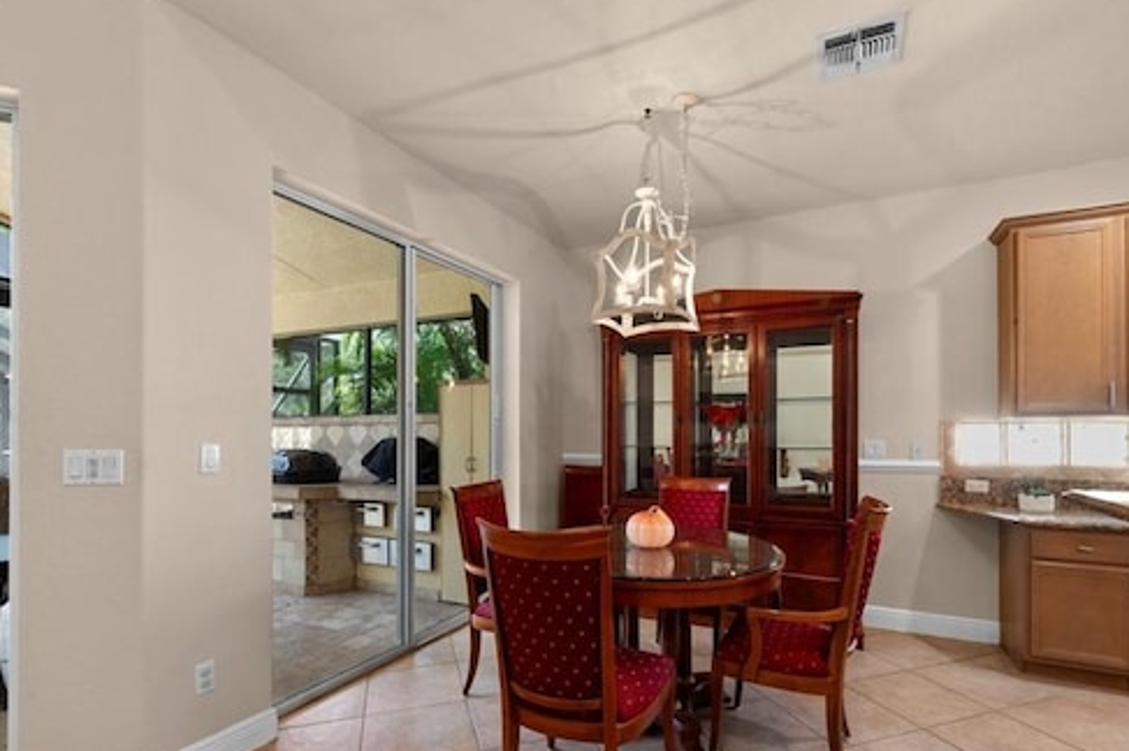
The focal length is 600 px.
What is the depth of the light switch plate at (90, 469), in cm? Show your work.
Edge pixels: (62, 467), (125, 467)
True size ≈ 20.6 cm
Size in the image = 125 - 62 = 63 px
Distance = focal length × true size / size in the image = 600 × 20.6 / 63 = 196.2 cm
